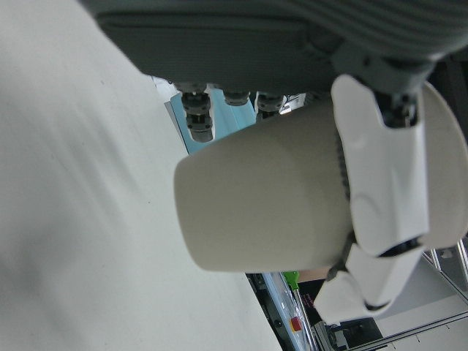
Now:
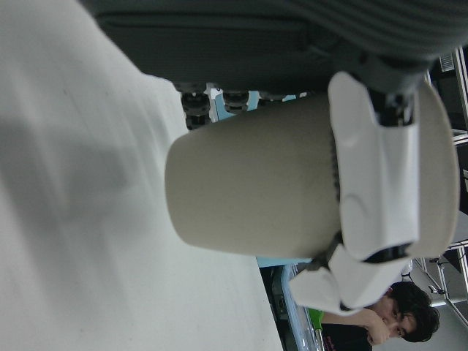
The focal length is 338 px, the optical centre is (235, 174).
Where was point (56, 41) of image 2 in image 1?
[5, 89]
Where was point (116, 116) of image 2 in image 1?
[71, 141]
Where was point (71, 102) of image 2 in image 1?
[29, 142]
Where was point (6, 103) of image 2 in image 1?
out of view
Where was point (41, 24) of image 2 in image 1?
out of view
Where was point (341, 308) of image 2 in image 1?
on the gripper
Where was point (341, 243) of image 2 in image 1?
on the gripper
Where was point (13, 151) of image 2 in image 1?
out of view
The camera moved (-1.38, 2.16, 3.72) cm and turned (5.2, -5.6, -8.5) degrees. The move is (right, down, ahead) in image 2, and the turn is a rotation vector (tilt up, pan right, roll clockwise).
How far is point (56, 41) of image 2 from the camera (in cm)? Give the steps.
In image 1: (5, 89)
Lens distortion: small
With the camera's turn undone = (5, 89) rotated by (-5.2, 5.6, 8.5) degrees = (66, 97)
Disparity in y = 97 - 41 = 56 px
Pixels from centre = 97 - 174 = -77 px
Depth = (focal length * move down - pixels from centre * move ahead) / disparity = (338 * 2.16 - (-77) * 3.72) / 56 = (730.08 - (-286.44)) / 56 = 1016.52 / 56 = 18.2 cm
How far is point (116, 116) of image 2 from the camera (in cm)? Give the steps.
In image 1: (71, 141)
Lens distortion: small
With the camera's turn undone = (71, 141) rotated by (-5.2, 5.6, 8.5) degrees = (115, 152)
Disparity in y = 152 - 116 = 36 px
Pixels from centre = 152 - 174 = -22 px
Depth = (focal length * move down - pixels from centre * move ahead) / disparity = (338 * 2.16 - (-22) * 3.72) / 36 = (730.08 - (-81.84)) / 36 = 811.92 / 36 = 22.6 cm
